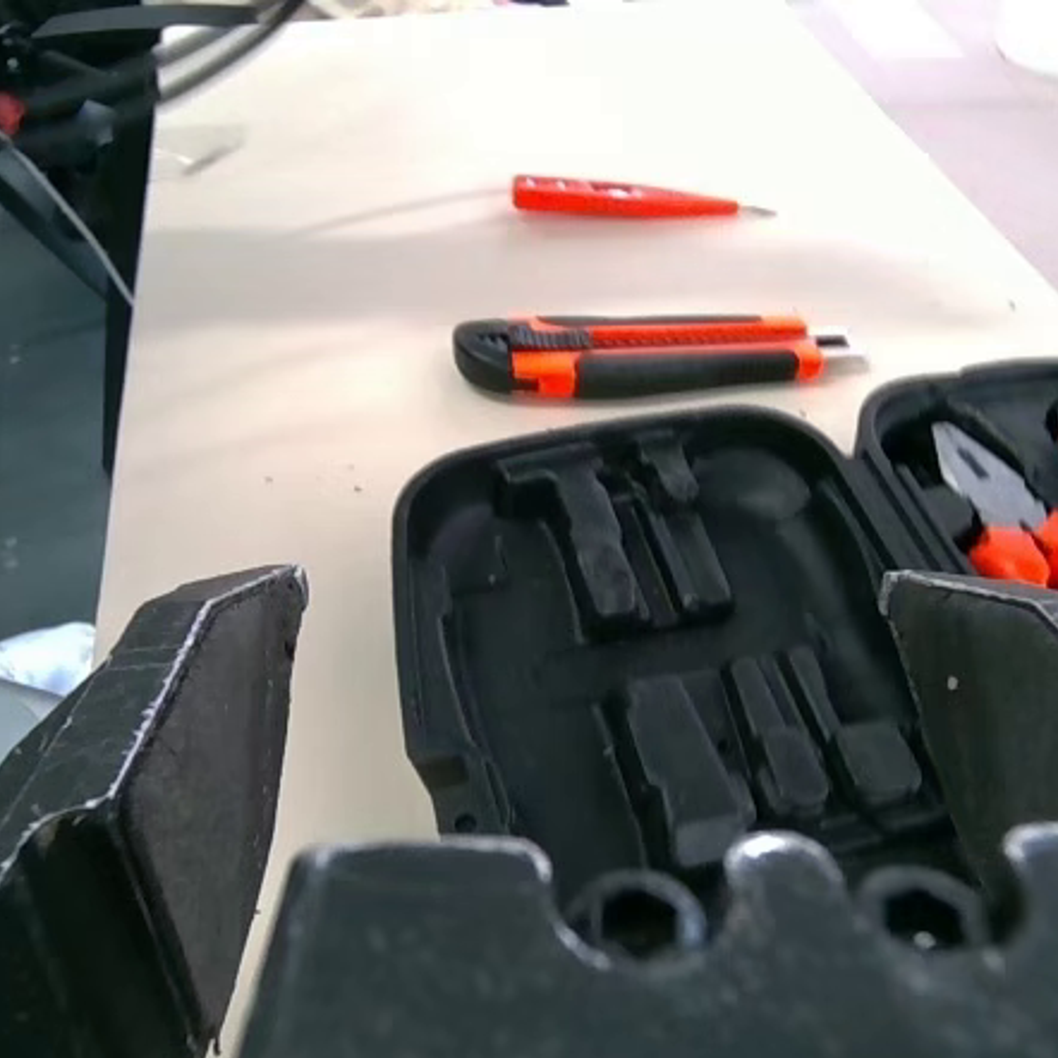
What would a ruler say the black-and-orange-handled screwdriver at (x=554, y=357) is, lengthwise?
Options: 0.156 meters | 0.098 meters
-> 0.156 meters
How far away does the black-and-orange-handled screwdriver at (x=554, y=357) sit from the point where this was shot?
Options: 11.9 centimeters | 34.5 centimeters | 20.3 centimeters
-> 34.5 centimeters
